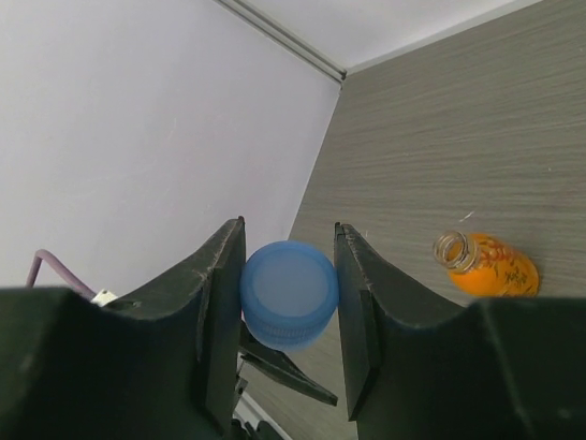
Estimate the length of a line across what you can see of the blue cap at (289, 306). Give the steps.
Physical size ~ 3.4 cm
Edges: (289, 240), (289, 350)
Apparent size = 350 - 240 = 110 px
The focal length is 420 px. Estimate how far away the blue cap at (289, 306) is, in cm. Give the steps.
Distance from the camera = focal length * physical size / apparent size = 420 * 3.4 / 110 = 13.0 cm
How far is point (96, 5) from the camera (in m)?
0.772
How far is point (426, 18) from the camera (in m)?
0.758
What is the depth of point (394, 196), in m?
0.671
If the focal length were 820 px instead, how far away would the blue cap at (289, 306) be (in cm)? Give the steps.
Distance from the camera = focal length * physical size / apparent size = 820 * 3.4 / 110 = 25.3 cm
